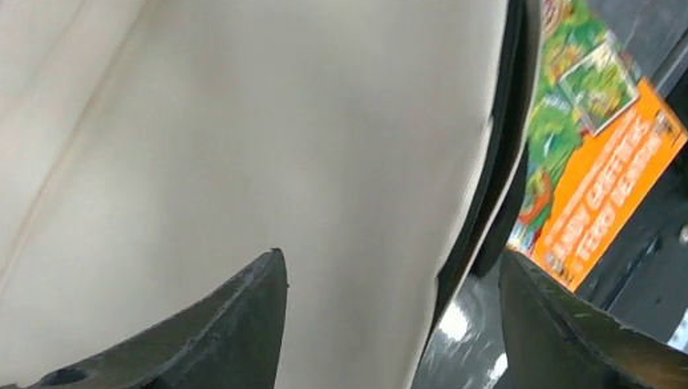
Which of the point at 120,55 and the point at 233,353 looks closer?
the point at 233,353

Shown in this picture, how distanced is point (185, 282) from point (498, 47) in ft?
0.494

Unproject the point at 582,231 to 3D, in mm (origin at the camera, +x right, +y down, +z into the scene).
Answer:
(131, 20, 303)

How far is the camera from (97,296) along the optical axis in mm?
227

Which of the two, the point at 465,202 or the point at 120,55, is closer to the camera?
the point at 465,202

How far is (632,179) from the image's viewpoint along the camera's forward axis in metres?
0.312

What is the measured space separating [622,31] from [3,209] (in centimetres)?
34.1

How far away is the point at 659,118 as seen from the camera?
0.316 m

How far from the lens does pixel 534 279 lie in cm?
11.7

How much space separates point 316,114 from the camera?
231 mm

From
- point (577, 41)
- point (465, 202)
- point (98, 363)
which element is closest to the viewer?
point (98, 363)

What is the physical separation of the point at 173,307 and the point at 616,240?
256 millimetres

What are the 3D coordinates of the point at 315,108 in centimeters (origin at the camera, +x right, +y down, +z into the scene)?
(-1.1, -3.4, 23.1)

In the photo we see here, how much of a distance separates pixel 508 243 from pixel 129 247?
0.178m

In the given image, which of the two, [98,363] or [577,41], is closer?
[98,363]

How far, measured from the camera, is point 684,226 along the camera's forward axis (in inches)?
13.68

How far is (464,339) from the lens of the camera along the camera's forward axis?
288mm

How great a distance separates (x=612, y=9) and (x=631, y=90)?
0.214 ft

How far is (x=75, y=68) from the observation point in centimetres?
23.3

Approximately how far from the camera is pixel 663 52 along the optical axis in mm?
355

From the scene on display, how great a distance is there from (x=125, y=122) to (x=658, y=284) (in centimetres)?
31.5

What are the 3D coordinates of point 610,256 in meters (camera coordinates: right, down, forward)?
(0.162, 0.038, 0.335)

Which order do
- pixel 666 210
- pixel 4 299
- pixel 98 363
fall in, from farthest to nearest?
pixel 666 210 > pixel 4 299 > pixel 98 363
